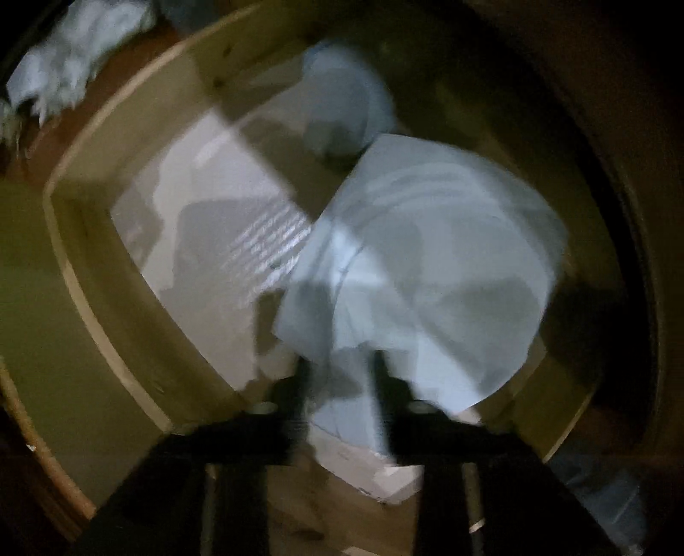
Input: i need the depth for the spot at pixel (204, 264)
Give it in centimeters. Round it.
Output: Approx. 17 cm
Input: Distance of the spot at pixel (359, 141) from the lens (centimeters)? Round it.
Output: Approx. 17 cm
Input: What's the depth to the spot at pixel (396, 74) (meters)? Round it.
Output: Approx. 0.18 m
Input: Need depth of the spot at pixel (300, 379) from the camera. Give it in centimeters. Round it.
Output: Approx. 10 cm
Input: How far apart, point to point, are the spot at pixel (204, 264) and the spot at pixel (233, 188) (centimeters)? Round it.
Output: Approx. 6 cm
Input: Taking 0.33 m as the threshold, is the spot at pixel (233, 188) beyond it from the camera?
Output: Nope
